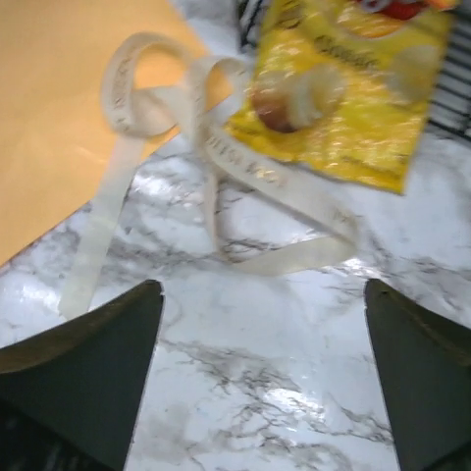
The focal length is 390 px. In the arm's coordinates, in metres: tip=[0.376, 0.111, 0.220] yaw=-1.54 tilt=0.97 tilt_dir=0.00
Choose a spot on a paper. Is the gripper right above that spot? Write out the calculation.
Paper: pixel (37, 139)
Spot straight below the gripper: (262, 281)
Error right in the picture ≈ -0.197 m
Error up in the picture ≈ 0.126 m
Picture right, in the arm's axes = (cos(yaw), sin(yaw)) = (cos(-1.54), sin(-1.54)) = (0.031, -1.000)
Picture up, in the arm's axes = (-sin(yaw), cos(yaw)) = (1.000, 0.031)
Move = error right * picture right + error up * picture up = -0.197 * (0.031, -1.000) + 0.126 * (1.000, 0.031) = (0.120, 0.201) m
Goal = tip + move = (0.376, 0.111) + (0.120, 0.201) = (0.496, 0.312) m
Length of the move = sqrt(0.120^2 + 0.201^2) = 0.234 m
Lined up (within 0.02 m)? 0.234 >= 0.02, so no
